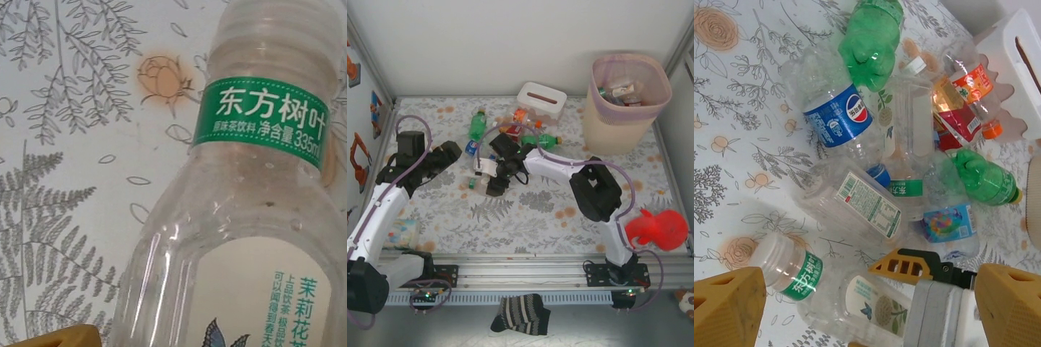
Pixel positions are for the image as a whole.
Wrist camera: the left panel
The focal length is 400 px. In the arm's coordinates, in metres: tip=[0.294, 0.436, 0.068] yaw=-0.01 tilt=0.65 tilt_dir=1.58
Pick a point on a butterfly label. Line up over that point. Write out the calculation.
Butterfly label: pixel (241, 262)
Going straight down, the gripper lands at: (225, 343)
Gap right in the picture ≈ 0.004 m
Gap up in the picture ≈ 0.019 m
Picture right, in the arm's axes = (cos(yaw), sin(yaw)) = (cos(-0.01), sin(-0.01)) = (1.000, -0.010)
Picture up, in the arm's axes = (-sin(yaw), cos(yaw)) = (0.010, 1.000)
Move = gap right × picture right + gap up × picture up = 0.004 × (1.000, -0.010) + 0.019 × (0.010, 1.000) = (0.004, 0.019) m
New position = tip + move = (0.294, 0.436) + (0.004, 0.019) = (0.298, 0.455) m
Length of the move = √(0.004² + 0.019²) = 0.019 m
Lined up before the move (within 0.02 m)? 0.019 < 0.02, so yes
